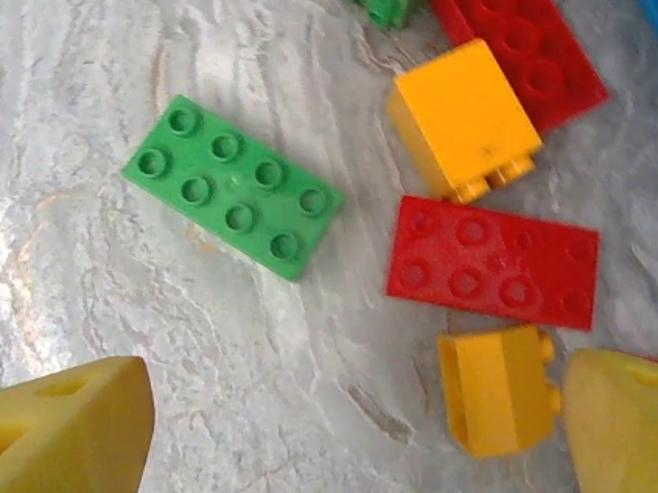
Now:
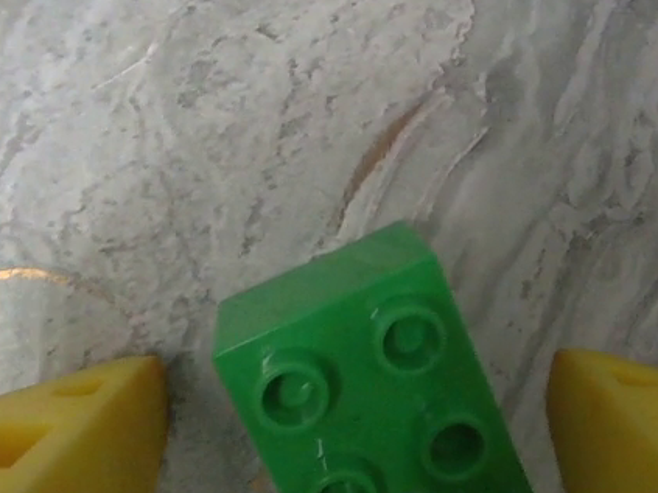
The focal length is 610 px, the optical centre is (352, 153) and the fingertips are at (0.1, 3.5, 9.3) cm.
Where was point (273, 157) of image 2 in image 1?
[116, 102]
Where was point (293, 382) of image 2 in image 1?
[149, 158]
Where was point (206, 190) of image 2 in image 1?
[98, 129]
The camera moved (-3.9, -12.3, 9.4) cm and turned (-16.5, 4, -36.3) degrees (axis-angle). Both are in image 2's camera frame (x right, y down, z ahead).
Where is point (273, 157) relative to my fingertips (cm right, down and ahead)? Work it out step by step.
In image 1: (116, 102)
Lens distortion: small
With the camera's turn undone = (116, 102) rotated by (16.5, -4, 36.3) degrees = (186, -244)
Parallax in y = -244 − 157 = -401 px
Pixels from centre = -244 − 153 = -397 px
Depth = (focal length × move down − pixels from centre × move ahead) ÷ parallax = (610 × (-12.3) − (-397) × 9.4) ÷ (-401) = (-7503 − (-3731.8)) ÷ (-401) = -3771.2 ÷ (-401) = 9.4 cm
Right of the camera = (x − centre x) × depth ÷ focal length = (273 − 352) × 9.4 ÷ 610 = -1.2 cm
Down from the camera = (y − centre y) × depth ÷ focal length = (157 − 153) × 9.4 ÷ 610 = 0.1 cm
Offset = (right, down, depth) − fingertips = (-1.2, 0.1, 9.4) − (0.1, 3.5, 9.3) = (-1.3, -3.4, 0.1) cm
Is that point where the fingertips would close? no
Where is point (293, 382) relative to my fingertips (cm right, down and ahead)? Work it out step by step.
In image 1: (149, 158)
Lens distortion: small
With the camera's turn undone = (149, 158) rotated by (16.5, -4, 36.3) degrees = (185, -163)
Parallax in y = -163 − 382 = -545 px
Pixels from centre = -163 − 153 = -316 px
Depth = (focal length × move down − pixels from centre × move ahead) ÷ parallax = (610 × (-12.3) − (-316) × 9.4) ÷ (-545) = (-7503 − (-2970.4)) ÷ (-545) = -4532.6 ÷ (-545) = 8.3 cm
Right of the camera = (x − centre x) × depth ÷ focal length = (293 − 352) × 8.3 ÷ 610 = -0.8 cm
Down from the camera = (y − centre y) × depth ÷ focal length = (382 − 153) × 8.3 ÷ 610 = 3.1 cm
Offset = (right, down, depth) − fingertips = (-0.8, 3.1, 8.3) − (0.1, 3.5, 9.3) = (-0.9, -0.4, -1.0) cm
Is that point where the fingertips would close? yes
